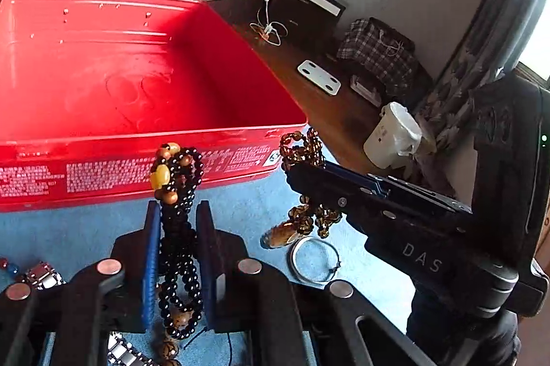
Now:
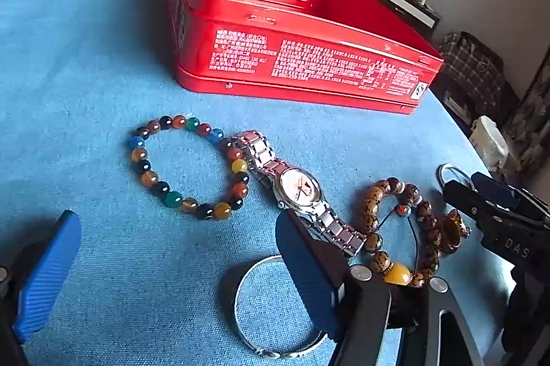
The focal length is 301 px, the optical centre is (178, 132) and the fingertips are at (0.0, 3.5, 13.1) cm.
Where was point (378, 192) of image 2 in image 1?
[181, 318]
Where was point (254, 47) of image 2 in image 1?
[37, 175]
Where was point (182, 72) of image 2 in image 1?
out of view
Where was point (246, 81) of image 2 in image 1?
[43, 200]
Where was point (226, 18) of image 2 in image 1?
out of view
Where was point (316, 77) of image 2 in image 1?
[122, 183]
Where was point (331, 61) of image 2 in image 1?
[135, 168]
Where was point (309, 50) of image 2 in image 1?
[102, 166]
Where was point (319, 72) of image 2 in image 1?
[124, 178]
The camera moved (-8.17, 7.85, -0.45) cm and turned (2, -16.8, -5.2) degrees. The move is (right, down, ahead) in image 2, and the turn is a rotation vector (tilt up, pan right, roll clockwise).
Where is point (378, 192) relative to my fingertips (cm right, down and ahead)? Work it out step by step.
Same point in image 1: (181, 318)
Lens distortion: too large to triangulate
Depth: about 14.5 cm
Right of the camera: about 11.7 cm
Down from the camera: about 3.5 cm
Offset = (right, down, depth) - fingertips = (11.7, 3.5, 14.5) - (0.0, 3.5, 13.1) = (11.7, 0.0, 1.4) cm
If I closed now, would that point be between the fingertips? no
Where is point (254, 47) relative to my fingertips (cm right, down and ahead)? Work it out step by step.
Same point in image 1: (37, 175)
Lens distortion: significant, but it mostly cancels in the depth
With the camera's turn undone = (37, 175) rotated by (-2, 16.8, 5.2) degrees = (130, 174)
Parallax in y = 174 - 47 = 127 px
Pixels from centre = 174 - 132 = 42 px
Depth = (focal length * move down - pixels from centre * move ahead) / parallax = (301 * 7.85 - 42 * (-0.45)) / 127 = (2362.85 - (-18.9)) / 127 = 2381.75 / 127 = 18.8 cm
Right of the camera: about 5.0 cm
Down from the camera: about -5.6 cm
Offset = (right, down, depth) - fingertips = (5.0, -5.6, 18.8) - (0.0, 3.5, 13.1) = (5.0, -9.1, 5.7) cm
If I closed now, would that point be between the fingertips? no
